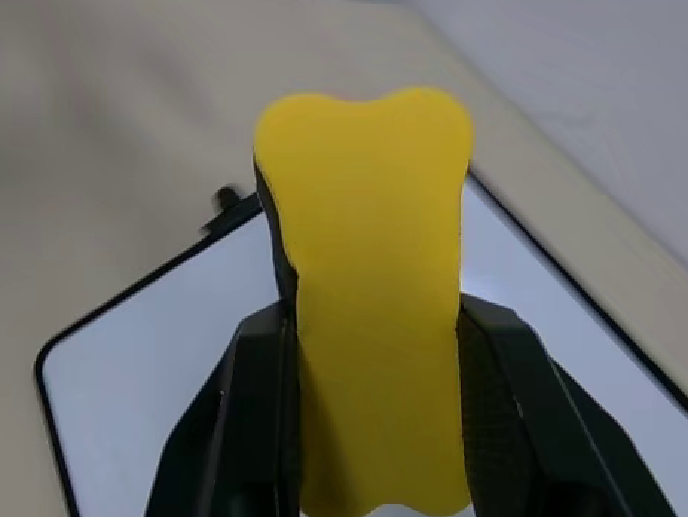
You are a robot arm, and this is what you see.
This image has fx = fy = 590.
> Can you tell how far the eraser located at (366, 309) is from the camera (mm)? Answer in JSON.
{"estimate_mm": 89}
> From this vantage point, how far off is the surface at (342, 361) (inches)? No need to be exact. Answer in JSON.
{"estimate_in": 3}
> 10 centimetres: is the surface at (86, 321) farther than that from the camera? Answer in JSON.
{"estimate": true}
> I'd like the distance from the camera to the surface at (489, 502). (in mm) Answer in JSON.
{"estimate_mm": 76}
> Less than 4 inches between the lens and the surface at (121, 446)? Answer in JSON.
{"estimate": false}
